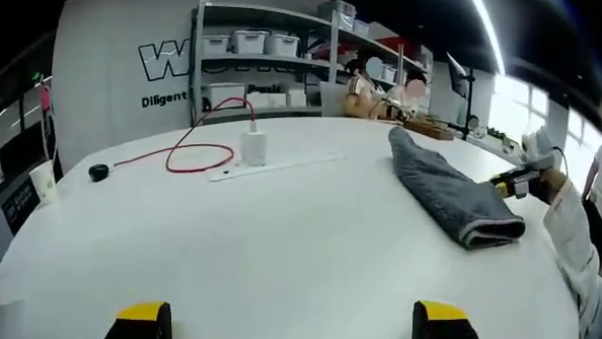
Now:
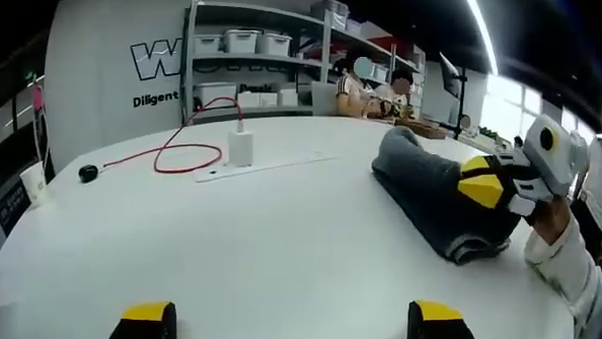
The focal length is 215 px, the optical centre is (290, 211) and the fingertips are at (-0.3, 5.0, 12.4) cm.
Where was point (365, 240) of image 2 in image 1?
[377, 237]
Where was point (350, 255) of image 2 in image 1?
[361, 253]
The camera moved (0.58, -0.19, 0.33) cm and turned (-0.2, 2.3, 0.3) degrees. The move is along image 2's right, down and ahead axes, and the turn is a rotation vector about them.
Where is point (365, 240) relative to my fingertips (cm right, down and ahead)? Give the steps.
In image 1: (377, 237)
Lens distortion: small
Corrected for the turn = (377, 237) rotated by (0.2, -2.3, -0.3) degrees = (367, 235)
Parallax in y = 235 - 240 = -5 px, too small to triangulate
Depth by eye ≈ 20.1 cm
Right of the camera ≈ 7.3 cm
Down from the camera ≈ 2.8 cm
Offset = (right, down, depth) - fingertips = (7.3, 2.8, 20.1) - (-0.3, 5.0, 12.4) = (7.6, -2.2, 7.7) cm
Between the fingers? no
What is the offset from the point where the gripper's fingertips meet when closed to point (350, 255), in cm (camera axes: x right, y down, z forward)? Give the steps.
In image 1: (361, 253)
Lens distortion: small
Corrected for the turn = (361, 253) rotated by (0.2, -2.3, -0.3) degrees = (352, 251)
Parallax in y = 251 - 255 = -4 px, too small to triangulate
Depth by eye ≈ 18.2 cm
Right of the camera = (x - centre x) · depth / focal length = (350 - 290) · 18.2 / 215 = 5.1 cm
Down from the camera = (y - centre y) · depth / focal length = (255 - 211) · 18.2 / 215 = 3.7 cm
Offset = (right, down, depth) - fingertips = (5.1, 3.7, 18.2) - (-0.3, 5.0, 12.4) = (5.4, -1.3, 5.8) cm
Between the fingers? no
